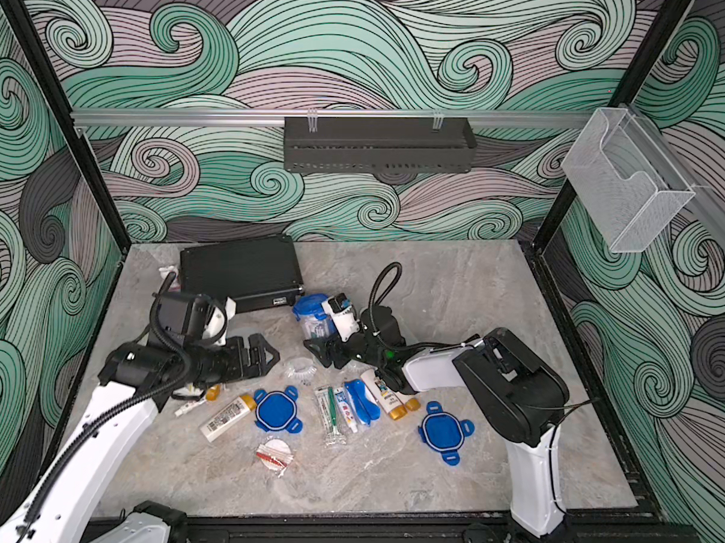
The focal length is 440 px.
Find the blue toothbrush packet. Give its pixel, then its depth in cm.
(365, 408), 92.1 cm
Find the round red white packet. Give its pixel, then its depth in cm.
(275, 454), 85.9 cm
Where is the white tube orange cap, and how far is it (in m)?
(246, 404), 0.910 m
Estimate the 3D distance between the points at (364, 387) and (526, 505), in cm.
38.7
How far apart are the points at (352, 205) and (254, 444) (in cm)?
65.7
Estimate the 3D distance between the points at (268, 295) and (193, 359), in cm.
44.4
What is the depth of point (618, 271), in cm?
97.0
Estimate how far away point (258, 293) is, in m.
1.044
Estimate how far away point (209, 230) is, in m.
1.247
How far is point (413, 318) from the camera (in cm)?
108.1
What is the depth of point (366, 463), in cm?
85.2
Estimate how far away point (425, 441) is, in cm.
87.4
